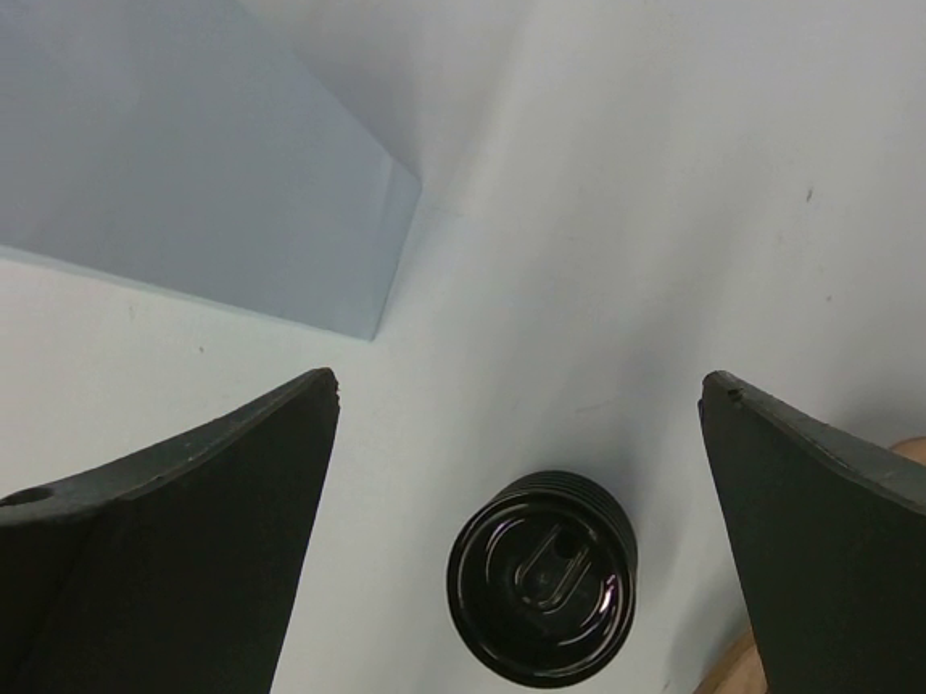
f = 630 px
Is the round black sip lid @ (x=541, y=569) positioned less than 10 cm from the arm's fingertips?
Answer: No
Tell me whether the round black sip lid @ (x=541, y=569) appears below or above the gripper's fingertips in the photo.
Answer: Below
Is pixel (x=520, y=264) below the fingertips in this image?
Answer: No
